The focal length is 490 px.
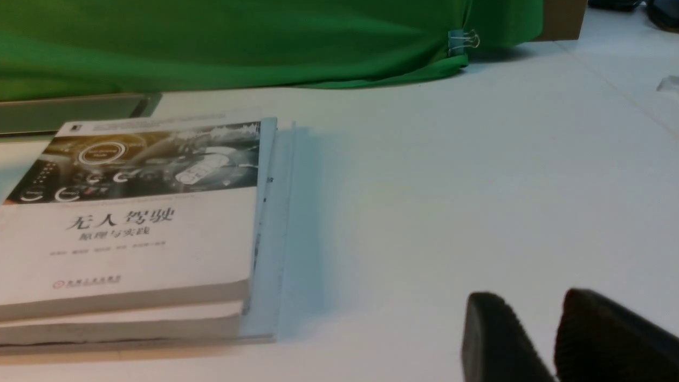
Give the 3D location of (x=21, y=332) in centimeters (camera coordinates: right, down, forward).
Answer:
(-16.6, 7.4, 25.9)

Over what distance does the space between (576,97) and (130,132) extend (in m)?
0.423

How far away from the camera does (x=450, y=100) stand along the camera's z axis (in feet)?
1.692

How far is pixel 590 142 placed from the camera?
1.379ft

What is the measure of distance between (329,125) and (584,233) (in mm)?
259

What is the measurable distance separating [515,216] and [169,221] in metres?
0.234

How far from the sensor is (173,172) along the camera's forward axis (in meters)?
0.357

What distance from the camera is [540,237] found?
1.069ft

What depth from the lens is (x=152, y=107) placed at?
0.552 m

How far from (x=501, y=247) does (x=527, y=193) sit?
0.069 meters

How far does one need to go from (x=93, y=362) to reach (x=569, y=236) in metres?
0.307

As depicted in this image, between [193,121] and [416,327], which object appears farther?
[193,121]

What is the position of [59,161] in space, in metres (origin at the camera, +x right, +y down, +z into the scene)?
(-0.214, -0.022, 0.383)

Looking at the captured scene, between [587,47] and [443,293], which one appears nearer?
[443,293]

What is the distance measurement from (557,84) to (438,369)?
0.390 meters

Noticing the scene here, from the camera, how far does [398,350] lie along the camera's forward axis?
0.855ft

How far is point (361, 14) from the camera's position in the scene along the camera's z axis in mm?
531

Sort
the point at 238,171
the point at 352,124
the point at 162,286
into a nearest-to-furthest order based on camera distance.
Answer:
the point at 162,286, the point at 238,171, the point at 352,124

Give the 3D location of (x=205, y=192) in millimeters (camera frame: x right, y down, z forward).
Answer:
(-90, 1, 332)

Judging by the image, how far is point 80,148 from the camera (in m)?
0.399

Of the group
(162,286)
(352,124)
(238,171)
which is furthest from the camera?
(352,124)

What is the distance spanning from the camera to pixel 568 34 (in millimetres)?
615

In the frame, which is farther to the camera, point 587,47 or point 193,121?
point 587,47
